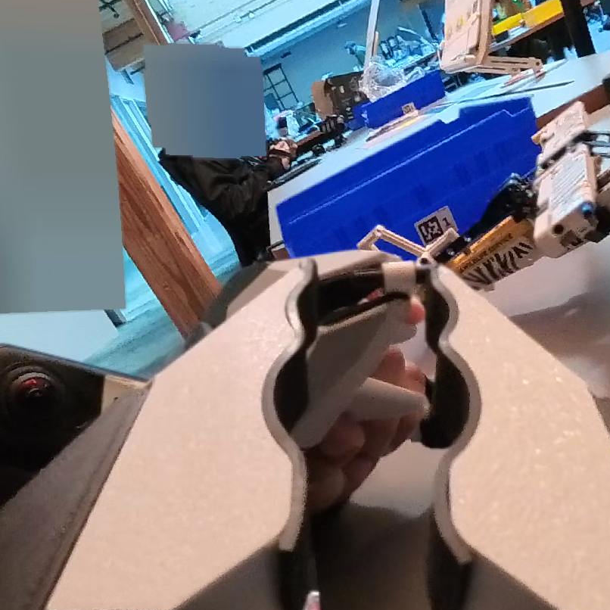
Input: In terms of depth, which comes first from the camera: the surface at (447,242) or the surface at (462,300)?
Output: the surface at (462,300)
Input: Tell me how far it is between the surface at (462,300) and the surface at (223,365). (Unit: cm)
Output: 4.6 cm
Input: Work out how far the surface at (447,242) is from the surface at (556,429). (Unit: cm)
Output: 35.8 cm
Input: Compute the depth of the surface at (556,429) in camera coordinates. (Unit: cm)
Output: 8.2 cm
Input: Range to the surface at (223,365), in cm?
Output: 10.1 cm
